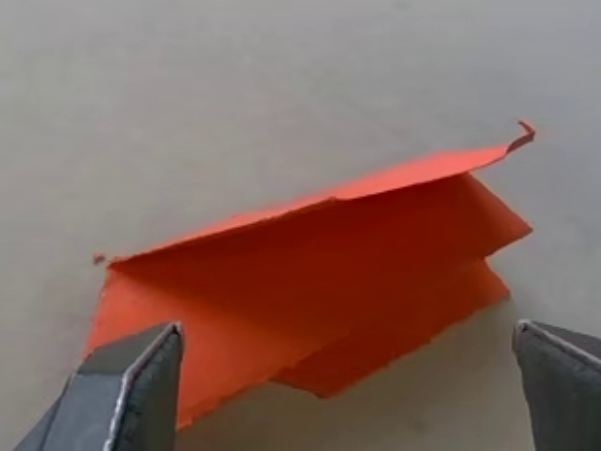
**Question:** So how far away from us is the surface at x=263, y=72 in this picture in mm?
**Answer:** 258 mm

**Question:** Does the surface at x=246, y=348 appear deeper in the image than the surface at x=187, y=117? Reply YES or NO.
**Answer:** NO

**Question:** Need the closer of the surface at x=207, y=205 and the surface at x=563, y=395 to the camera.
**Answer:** the surface at x=563, y=395

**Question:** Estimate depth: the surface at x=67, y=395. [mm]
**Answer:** 73 mm

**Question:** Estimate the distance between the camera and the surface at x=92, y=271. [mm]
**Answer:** 184 mm

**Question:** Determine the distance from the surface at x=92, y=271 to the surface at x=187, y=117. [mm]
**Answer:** 66 mm

